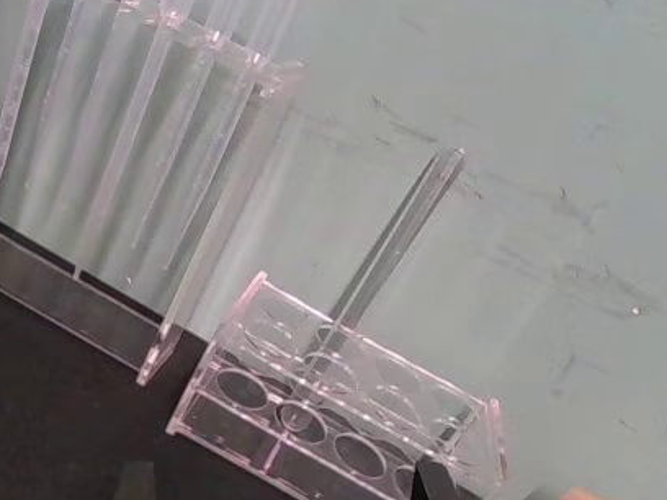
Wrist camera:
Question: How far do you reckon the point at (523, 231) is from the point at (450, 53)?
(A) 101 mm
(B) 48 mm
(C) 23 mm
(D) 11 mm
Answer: (A)

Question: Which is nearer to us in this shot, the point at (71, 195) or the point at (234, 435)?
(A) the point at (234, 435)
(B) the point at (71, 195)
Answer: (A)

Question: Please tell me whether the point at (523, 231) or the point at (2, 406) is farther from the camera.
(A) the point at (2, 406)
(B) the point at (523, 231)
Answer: (B)

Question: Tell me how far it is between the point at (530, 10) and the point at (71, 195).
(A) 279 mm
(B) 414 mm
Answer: (A)

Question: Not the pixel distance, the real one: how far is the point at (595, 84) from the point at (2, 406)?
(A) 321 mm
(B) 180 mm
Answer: (A)

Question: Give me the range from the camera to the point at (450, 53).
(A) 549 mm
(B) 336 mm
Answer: (B)

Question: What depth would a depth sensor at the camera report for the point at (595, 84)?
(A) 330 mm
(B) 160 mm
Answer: (A)

